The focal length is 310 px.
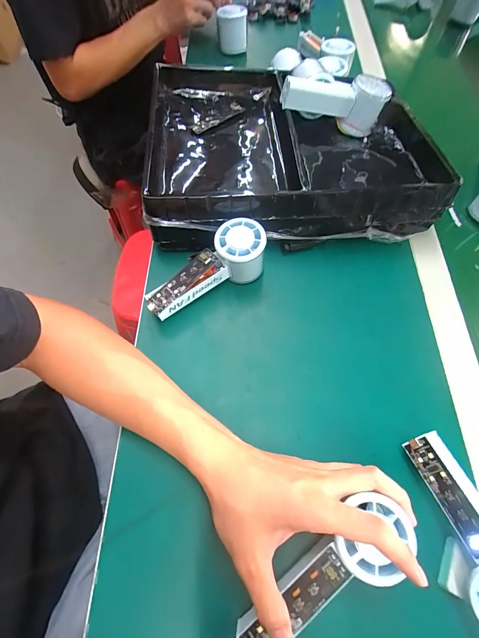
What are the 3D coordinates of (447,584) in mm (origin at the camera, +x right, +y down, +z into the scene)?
(173, 220, 255)

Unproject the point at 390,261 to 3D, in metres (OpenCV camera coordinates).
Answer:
(0.198, -0.076, 0.404)

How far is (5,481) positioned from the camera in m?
0.32

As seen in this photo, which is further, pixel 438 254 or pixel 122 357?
pixel 438 254

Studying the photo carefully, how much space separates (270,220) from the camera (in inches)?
14.32

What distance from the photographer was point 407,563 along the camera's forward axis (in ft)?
0.67

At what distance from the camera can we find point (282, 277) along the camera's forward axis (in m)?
0.39

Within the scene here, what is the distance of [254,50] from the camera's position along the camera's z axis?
69.5 centimetres

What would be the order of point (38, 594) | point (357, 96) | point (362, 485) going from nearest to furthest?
point (362, 485) < point (38, 594) < point (357, 96)

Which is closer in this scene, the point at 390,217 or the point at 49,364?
the point at 49,364

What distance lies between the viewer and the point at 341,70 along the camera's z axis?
493 millimetres

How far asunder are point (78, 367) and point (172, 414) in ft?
0.31

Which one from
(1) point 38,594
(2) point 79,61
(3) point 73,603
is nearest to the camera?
(1) point 38,594

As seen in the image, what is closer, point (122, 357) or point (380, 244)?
point (122, 357)

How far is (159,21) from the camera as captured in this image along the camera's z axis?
59.2 cm

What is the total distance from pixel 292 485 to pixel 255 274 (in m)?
0.24

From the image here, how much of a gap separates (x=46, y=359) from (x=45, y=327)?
0.097 feet

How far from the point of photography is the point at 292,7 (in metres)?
0.69

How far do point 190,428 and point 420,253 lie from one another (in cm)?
37.4

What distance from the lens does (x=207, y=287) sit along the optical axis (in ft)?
1.17

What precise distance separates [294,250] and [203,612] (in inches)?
15.16

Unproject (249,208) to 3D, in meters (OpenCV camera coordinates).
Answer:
(0.012, -0.131, 0.364)

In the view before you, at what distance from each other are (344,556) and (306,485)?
0.05 meters
